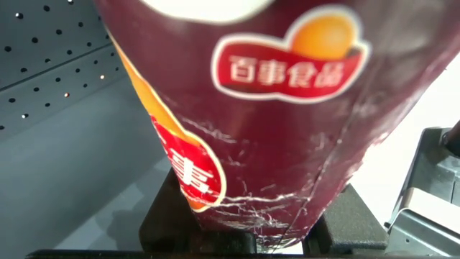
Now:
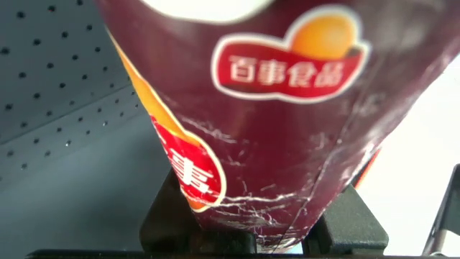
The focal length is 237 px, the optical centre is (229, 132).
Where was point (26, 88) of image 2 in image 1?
out of view
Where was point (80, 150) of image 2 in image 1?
[42, 124]
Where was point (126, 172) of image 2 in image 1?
[93, 143]
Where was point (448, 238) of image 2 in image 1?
[414, 194]
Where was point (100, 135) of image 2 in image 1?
[64, 108]
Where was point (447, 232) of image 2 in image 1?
[414, 189]
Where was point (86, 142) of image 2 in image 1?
[48, 116]
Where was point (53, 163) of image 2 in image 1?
[11, 138]
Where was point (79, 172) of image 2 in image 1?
[41, 145]
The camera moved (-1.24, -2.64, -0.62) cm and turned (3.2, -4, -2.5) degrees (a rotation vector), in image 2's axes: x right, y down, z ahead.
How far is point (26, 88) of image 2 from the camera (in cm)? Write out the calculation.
Match in image 1: out of view, so can't triangulate
Depth ≈ 23.3 cm
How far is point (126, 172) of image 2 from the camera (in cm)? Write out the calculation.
Match in image 1: (93, 143)
Lens distortion: small
Without the rotation = (93, 143) rotated by (-3.2, 4, 2.5) degrees = (113, 150)
Shift in y = 150 - 172 = -22 px
Pixels from centre = 150 - 132 = 18 px
Depth = (focal length · move down - pixels from centre · move ahead) / shift = (237 · (-2.64) - 18 · (-0.62)) / (-22) = (-625.68 - (-11.16)) / (-22) = -614.52 / (-22) = 27.9 cm
